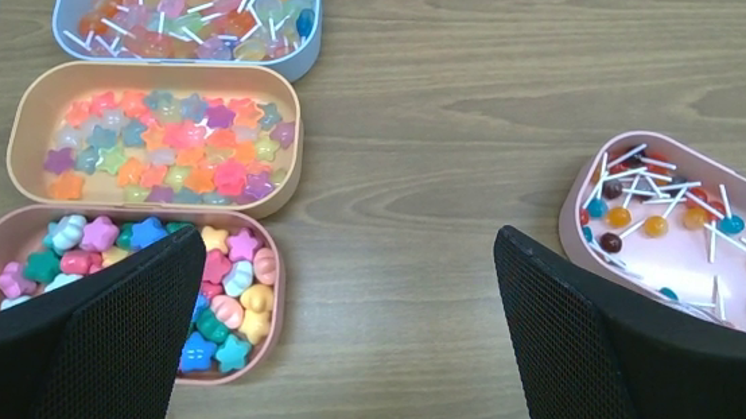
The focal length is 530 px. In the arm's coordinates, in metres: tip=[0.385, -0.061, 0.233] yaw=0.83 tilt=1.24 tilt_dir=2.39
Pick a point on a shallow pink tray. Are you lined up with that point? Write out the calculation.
Shallow pink tray: pixel (671, 260)
Going straight down, the gripper lands at: (356, 315)
Error right in the image ≈ 0.216 m
Error up in the image ≈ 0.034 m
Image right, in the arm's axes = (cos(yaw), sin(yaw)) = (cos(0.83), sin(0.83)) = (0.675, 0.738)
Image up, in the arm's axes = (-sin(yaw), cos(yaw)) = (-0.738, 0.675)
Move = error right · image right + error up · image up = 0.216 · (0.675, 0.738) + 0.034 · (-0.738, 0.675) = (0.121, 0.182) m
New position = tip + move = (0.385, -0.061) + (0.121, 0.182) = (0.506, 0.121) m
Length of the move = √(0.121² + 0.182²) = 0.219 m
Lined up (within 0.02 m)? 0.219 ≥ 0.02, so no
